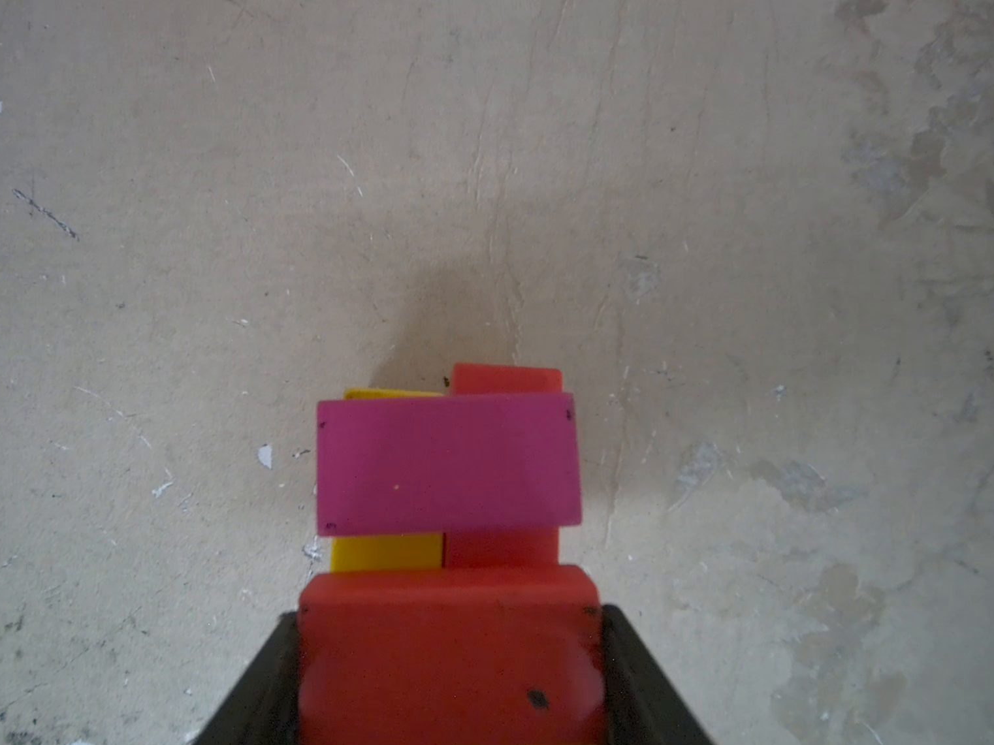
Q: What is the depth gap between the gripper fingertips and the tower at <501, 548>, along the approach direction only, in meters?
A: 0.013
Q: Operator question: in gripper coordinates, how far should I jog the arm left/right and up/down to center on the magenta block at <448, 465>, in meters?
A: 0.003 to the right, 0.028 up
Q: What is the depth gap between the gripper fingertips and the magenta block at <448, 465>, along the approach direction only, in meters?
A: 0.020
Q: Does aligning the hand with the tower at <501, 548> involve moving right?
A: yes
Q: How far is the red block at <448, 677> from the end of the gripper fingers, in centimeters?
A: 1.5
